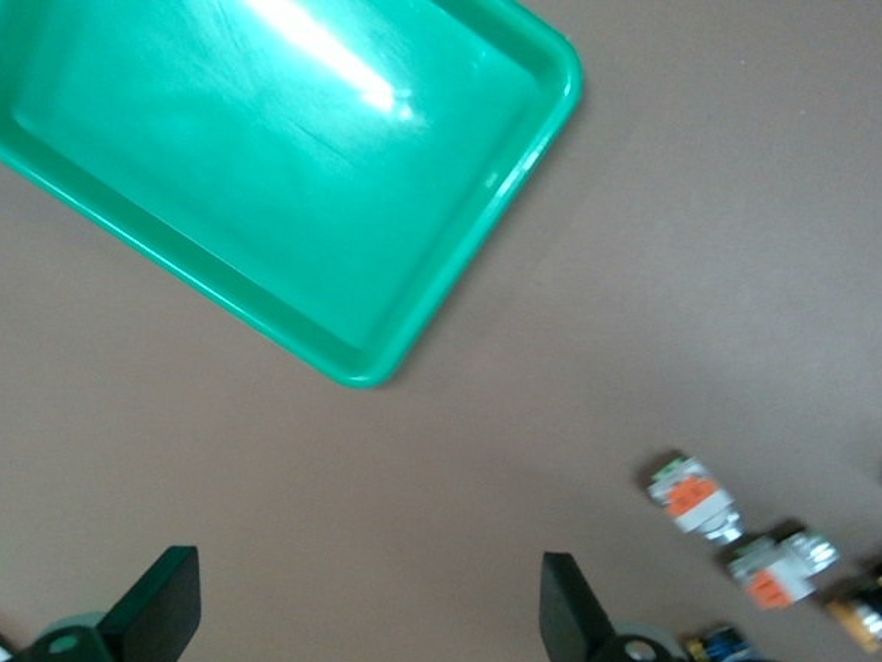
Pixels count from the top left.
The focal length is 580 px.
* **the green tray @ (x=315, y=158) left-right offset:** Left 51 mm.
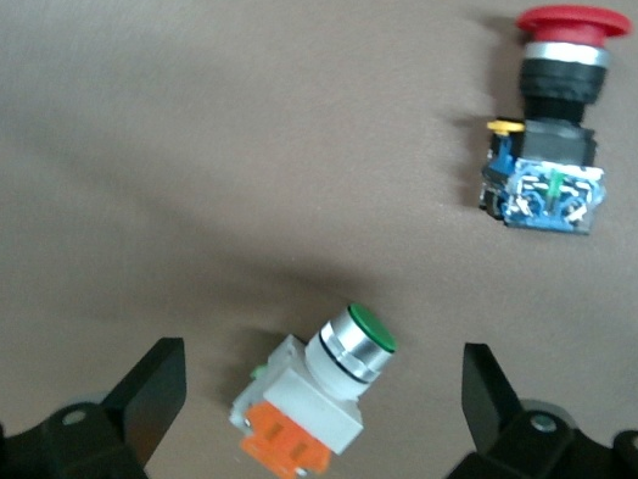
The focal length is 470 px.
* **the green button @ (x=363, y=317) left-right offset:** Right 14 mm.
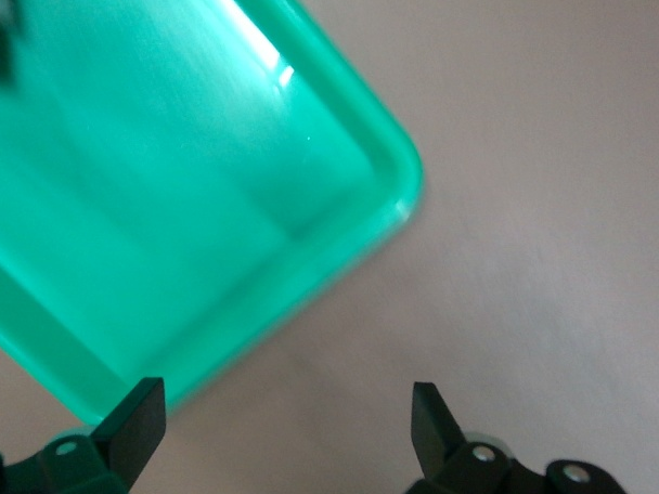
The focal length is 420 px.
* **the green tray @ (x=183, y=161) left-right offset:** Left 63 mm.
